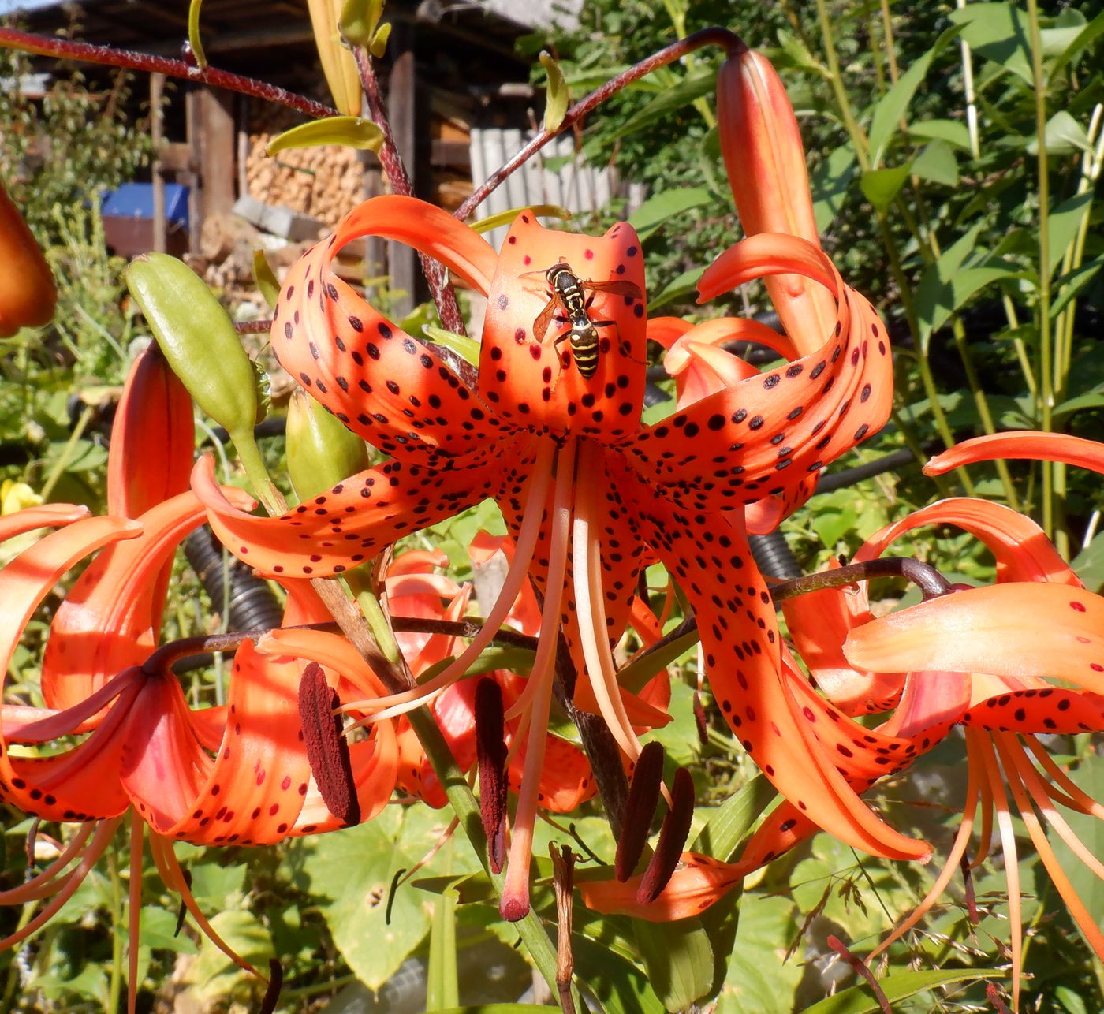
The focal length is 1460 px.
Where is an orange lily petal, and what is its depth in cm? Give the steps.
Position in the image: (351, 513)
Opposite edges: (222, 539), (530, 460)
Span in pixels = sqrt((530 - 222)^2 + (539 - 460)^2) = 318 px
Physical span: about 4.4 cm
Depth = focal length * physical span / span in pixels = 1460 * 4.4 / 318 = 20.2 cm
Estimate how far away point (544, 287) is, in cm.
17.8
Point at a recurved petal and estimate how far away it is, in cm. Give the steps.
Position in the image: (765, 683)
Opposite edges: (669, 514), (871, 851)
Span in pixels = sqrt((871 - 669)^2 + (851 - 514)^2) = 393 px
Physical span: about 5.4 cm
Depth = focal length * physical span / span in pixels = 1460 * 5.4 / 393 = 20.1 cm
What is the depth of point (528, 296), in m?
0.179
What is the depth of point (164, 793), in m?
0.210
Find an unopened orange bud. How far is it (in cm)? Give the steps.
Position in the image: (772, 184)
Opposite edges: (741, 54), (814, 348)
Span in pixels = sqrt((814 - 741)^2 + (348 - 54)^2) = 303 px
Physical span: about 4.8 cm
Depth = focal length * physical span / span in pixels = 1460 * 4.8 / 303 = 23.1 cm
